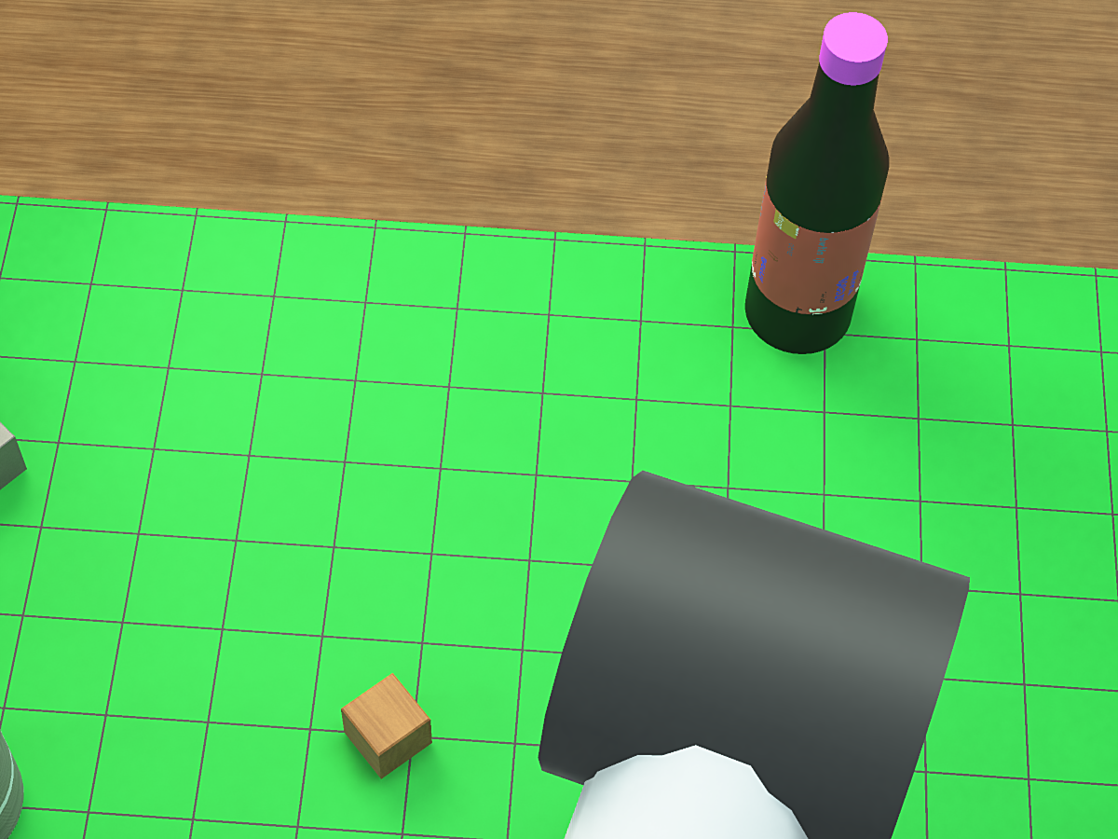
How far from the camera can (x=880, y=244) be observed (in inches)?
95.26

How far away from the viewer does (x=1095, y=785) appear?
111.4cm

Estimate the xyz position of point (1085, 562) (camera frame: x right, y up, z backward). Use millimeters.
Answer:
(276, -75, -1177)

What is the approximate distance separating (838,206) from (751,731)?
51.7 cm

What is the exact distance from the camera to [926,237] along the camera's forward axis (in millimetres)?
2426

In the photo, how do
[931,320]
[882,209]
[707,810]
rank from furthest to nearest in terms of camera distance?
[882,209], [931,320], [707,810]

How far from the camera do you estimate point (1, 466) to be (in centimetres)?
116.9

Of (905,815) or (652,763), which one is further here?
(905,815)

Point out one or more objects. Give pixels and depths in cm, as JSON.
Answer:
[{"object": "bottle", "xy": [822, 198], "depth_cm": 111.8}]

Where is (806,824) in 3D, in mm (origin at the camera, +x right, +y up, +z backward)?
(72, -119, -659)

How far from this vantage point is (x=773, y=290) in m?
1.199

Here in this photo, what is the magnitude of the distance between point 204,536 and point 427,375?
0.151m

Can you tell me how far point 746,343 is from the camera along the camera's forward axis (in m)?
1.242

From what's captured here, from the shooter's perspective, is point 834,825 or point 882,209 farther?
point 882,209

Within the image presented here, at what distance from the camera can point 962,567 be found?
1.174m

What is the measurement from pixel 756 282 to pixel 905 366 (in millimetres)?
98

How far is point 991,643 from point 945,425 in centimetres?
13.0

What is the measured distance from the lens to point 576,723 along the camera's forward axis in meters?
0.663
